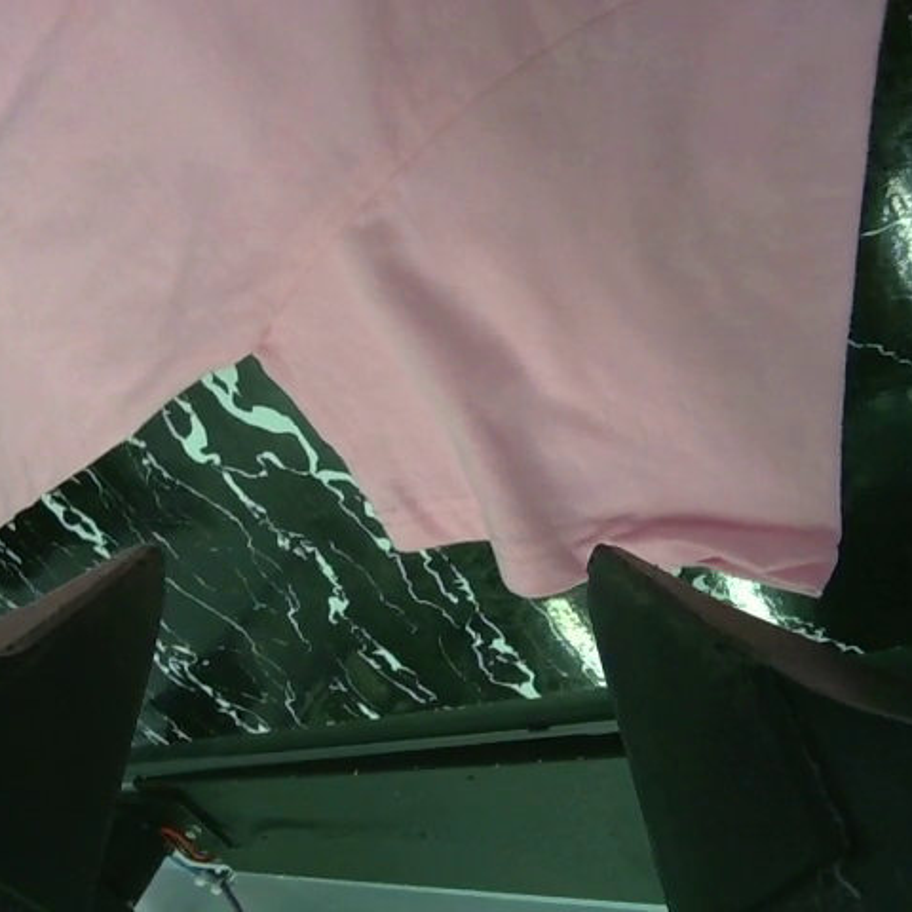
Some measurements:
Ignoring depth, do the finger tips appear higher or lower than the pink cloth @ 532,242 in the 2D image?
lower

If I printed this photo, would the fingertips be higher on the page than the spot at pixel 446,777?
yes

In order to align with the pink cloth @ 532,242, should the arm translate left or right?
right

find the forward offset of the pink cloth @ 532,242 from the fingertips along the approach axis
101 millimeters

